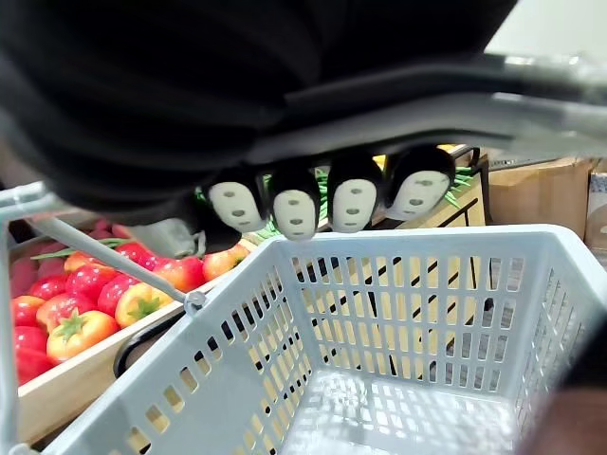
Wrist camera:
Question: Camera distance of point x=381, y=90? Roughly is fine. Spell it out.
Answer: Six centimetres.

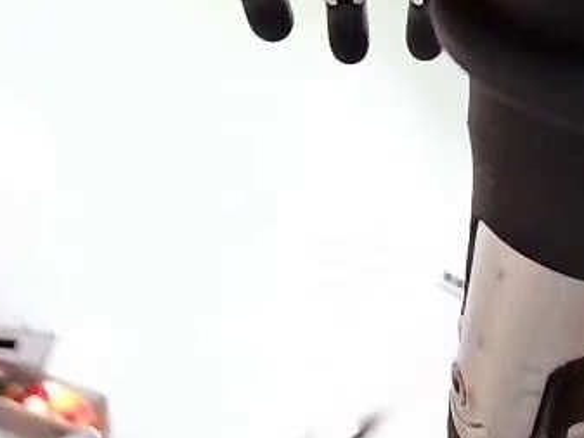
Question: Camera distance of point x=515, y=206? Roughly is fine. Spell it out.
Answer: Eight centimetres.

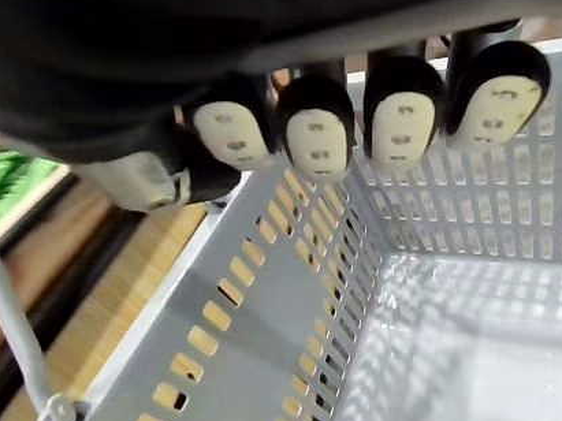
Question: Camera distance of point x=178, y=219? Roughly is fine. Spell it out.
Answer: Sixty-five centimetres.

